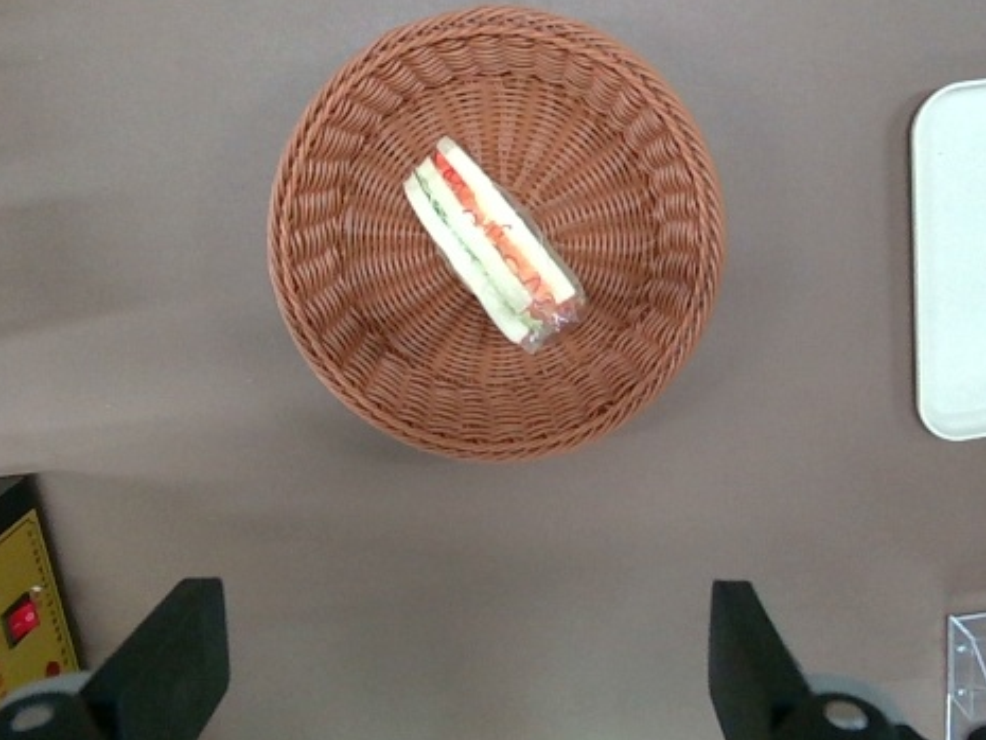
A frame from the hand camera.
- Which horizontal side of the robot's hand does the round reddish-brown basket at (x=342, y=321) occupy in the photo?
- Left
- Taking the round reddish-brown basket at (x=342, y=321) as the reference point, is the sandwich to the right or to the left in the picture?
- Right
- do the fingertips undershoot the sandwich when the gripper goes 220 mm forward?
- Yes
